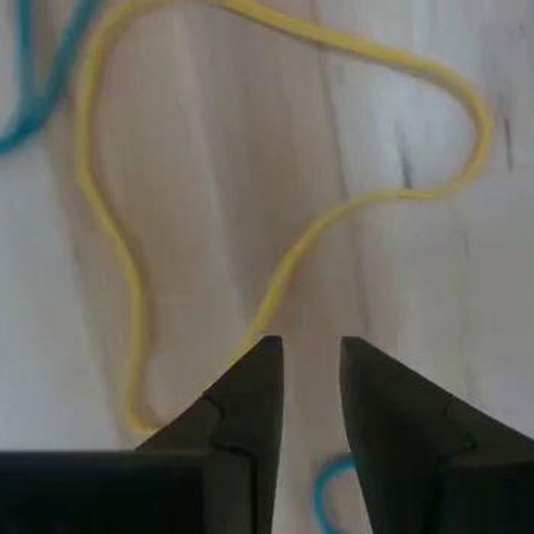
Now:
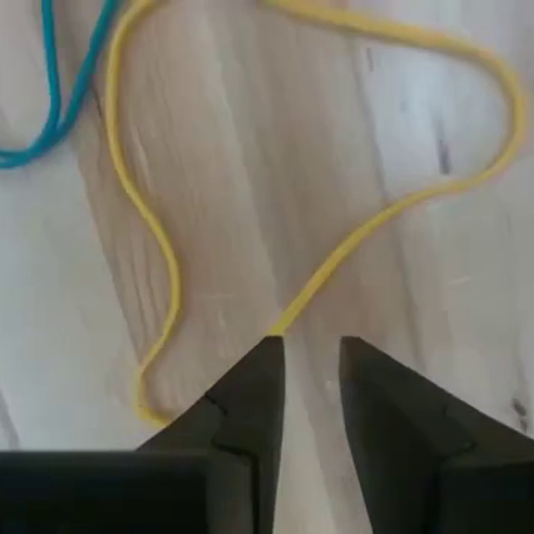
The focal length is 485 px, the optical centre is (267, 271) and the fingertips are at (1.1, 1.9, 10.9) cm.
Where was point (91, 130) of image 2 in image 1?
[62, 125]
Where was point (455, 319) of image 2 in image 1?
[410, 328]
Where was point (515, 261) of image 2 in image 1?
[471, 276]
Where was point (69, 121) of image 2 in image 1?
[41, 116]
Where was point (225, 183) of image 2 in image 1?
[191, 187]
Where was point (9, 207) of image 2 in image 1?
out of view
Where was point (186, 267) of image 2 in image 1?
[147, 271]
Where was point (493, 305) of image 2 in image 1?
[447, 318]
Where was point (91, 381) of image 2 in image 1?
[55, 379]
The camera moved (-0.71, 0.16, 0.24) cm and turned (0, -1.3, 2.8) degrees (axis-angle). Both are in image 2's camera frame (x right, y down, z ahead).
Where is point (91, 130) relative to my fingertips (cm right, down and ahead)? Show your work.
In image 1: (62, 125)
Lens distortion: small
Without the rotation = (62, 125) rotated by (0, 1.3, -2.8) degrees = (68, 136)
Parallax in x = 68 - 91 = -23 px
Pixels from centre = 68 - 267 = -199 px
Depth = (focal length × move right - pixels from centre × move ahead) / parallax = (485 × (-0.71) - (-199) × 0.24) / (-23) = (-344.35 - (-47.76)) / (-23) = -296.59 / (-23) = 12.9 cm
Right of the camera = (x - centre x) × depth / focal length = (91 - 267) × 12.9 / 485 = -4.7 cm
Down from the camera = (y - centre y) × depth / focal length = (130 - 271) × 12.9 / 485 = -3.8 cm
From the fingertips = (right, down, depth) - fingertips = (-4.7, -3.8, 12.9) - (1.1, 1.9, 10.9) = (-5.8, -5.7, 2.0) cm
If I closed now, would that point be between the fingertips? no
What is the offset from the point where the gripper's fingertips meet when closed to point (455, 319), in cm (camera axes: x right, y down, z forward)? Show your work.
In image 1: (410, 328)
Lens distortion: small
Without the rotation = (410, 328) rotated by (0, 1.3, -2.8) degrees = (425, 321)
Parallax in x = 425 - 455 = -30 px
Pixels from centre = 425 - 267 = 158 px
Depth = (focal length × move right - pixels from centre × move ahead) / parallax = (485 × (-0.71) - 158 × 0.24) / (-30) = (-344.35 - 37.92) / (-30) = -382.27 / (-30) = 12.7 cm
Right of the camera = (x - centre x) × depth / focal length = (455 - 267) × 12.7 / 485 = 4.9 cm
Down from the camera = (y - centre y) × depth / focal length = (319 - 271) × 12.7 / 485 = 1.3 cm
From the fingertips = (right, down, depth) - fingertips = (4.9, 1.3, 12.7) - (1.1, 1.9, 10.9) = (3.8, -0.6, 1.8) cm
If I closed now, would that point be between the fingertips? no
